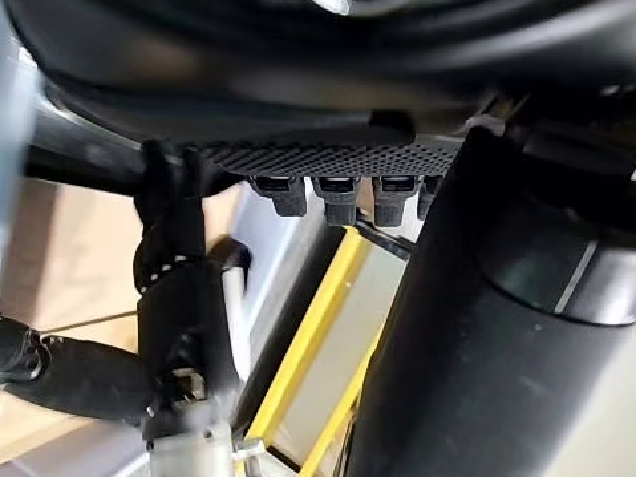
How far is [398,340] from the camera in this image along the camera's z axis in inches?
2.79

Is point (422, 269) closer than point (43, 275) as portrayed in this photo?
Yes

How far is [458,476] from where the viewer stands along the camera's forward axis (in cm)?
7.1

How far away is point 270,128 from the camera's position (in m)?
0.065

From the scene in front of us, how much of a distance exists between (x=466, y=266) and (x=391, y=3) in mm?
36

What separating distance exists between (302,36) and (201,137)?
0.029 meters

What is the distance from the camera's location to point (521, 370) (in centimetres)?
5.8

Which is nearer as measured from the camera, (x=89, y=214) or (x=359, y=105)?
(x=359, y=105)

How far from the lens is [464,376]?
6.2 centimetres

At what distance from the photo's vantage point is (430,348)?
0.210ft

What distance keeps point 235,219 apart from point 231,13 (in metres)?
0.578

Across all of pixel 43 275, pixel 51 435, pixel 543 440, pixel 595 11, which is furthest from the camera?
pixel 51 435

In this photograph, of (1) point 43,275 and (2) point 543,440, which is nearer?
(2) point 543,440

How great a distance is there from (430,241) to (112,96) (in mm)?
52

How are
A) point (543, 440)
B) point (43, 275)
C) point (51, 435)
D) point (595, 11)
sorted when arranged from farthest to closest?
1. point (51, 435)
2. point (43, 275)
3. point (543, 440)
4. point (595, 11)

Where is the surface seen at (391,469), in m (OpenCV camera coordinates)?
(0.015, 0.047, 0.079)

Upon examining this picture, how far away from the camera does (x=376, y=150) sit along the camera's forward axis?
0.085 m

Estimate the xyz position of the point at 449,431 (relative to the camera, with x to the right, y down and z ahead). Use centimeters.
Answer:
(2.3, 3.4, 6.7)

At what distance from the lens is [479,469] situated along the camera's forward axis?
0.226 feet

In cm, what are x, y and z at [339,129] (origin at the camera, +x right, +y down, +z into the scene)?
(0.4, -1.7, 6.3)

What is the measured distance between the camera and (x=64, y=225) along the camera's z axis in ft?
1.331

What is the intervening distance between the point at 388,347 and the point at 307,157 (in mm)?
46

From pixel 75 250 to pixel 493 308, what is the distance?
0.455 meters
